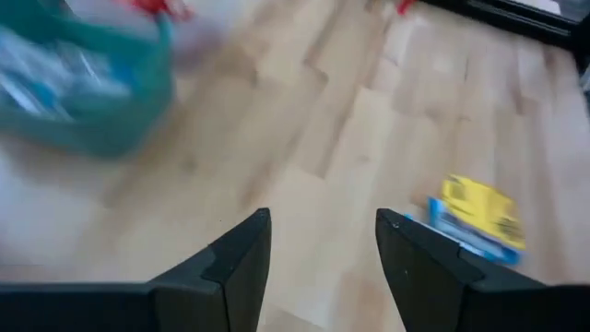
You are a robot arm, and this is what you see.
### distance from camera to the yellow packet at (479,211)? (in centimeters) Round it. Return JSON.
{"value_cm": 29}

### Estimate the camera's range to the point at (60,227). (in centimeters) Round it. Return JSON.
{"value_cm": 24}

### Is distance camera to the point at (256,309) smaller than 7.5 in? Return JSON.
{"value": true}

